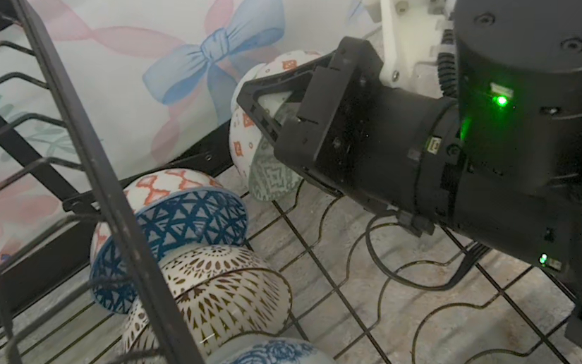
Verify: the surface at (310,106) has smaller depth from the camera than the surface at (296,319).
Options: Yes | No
Yes
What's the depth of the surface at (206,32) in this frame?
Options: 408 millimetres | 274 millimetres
408 millimetres
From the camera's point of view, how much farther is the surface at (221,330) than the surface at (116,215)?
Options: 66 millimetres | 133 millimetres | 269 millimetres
133 millimetres
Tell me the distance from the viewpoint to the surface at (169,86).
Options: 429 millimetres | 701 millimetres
429 millimetres
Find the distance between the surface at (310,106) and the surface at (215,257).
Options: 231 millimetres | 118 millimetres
118 millimetres
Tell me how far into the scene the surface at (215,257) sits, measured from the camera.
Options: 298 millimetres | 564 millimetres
298 millimetres
